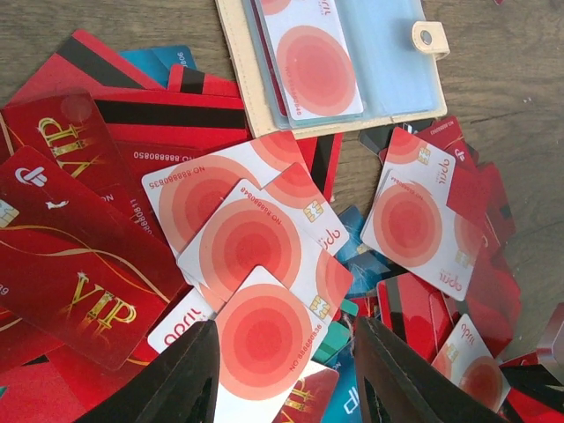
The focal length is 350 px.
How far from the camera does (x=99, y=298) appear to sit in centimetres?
14.5

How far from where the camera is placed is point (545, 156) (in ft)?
1.033

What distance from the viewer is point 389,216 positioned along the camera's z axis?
221 millimetres

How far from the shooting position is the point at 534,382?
0.239 meters

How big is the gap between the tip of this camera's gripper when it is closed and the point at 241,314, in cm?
7.2

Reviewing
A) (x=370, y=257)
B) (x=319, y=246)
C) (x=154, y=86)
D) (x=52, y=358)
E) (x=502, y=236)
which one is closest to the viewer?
(x=52, y=358)

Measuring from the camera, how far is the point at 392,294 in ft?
0.699

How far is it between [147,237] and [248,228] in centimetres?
4.7

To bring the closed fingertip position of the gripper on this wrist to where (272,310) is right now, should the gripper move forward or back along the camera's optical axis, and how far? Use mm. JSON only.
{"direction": "forward", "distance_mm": 75}

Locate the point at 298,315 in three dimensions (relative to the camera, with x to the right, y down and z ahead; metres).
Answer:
(0.006, 0.052, 0.177)

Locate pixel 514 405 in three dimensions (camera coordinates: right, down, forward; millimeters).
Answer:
(178, 149, 265)

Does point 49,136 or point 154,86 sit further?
point 154,86

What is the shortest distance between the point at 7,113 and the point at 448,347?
0.274 metres

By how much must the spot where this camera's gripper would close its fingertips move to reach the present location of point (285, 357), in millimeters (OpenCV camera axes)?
(-1, 36, 75)

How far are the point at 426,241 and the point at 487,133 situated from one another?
0.123m

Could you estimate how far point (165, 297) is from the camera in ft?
0.507

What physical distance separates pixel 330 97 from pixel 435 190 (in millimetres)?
102

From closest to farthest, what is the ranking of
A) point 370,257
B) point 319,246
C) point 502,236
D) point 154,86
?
point 154,86, point 319,246, point 370,257, point 502,236

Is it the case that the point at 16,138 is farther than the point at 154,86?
No

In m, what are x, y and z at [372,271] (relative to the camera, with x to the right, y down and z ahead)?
(0.054, 0.035, 0.214)

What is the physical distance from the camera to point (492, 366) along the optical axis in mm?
249

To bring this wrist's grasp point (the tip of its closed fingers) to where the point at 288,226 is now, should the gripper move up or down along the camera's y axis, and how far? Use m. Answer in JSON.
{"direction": "up", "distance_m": 0.029}

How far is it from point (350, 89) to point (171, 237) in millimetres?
135

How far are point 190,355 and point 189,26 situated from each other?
17.1 centimetres

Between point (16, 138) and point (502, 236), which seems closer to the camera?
point (16, 138)

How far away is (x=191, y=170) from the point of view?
0.538ft

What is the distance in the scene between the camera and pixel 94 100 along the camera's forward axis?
0.513 feet
